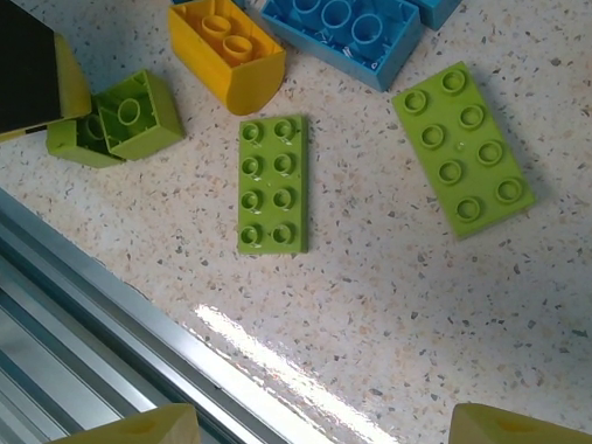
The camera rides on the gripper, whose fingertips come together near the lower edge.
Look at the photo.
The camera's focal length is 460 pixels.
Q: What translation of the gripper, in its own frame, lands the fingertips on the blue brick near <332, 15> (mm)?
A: right by 5 millimeters, up by 79 millimeters and forward by 157 millimeters
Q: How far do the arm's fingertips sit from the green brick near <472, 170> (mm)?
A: roughly 122 millimeters
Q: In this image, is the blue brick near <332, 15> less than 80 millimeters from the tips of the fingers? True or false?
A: false
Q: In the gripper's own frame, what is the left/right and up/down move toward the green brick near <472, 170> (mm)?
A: right by 58 millimeters and up by 25 millimeters
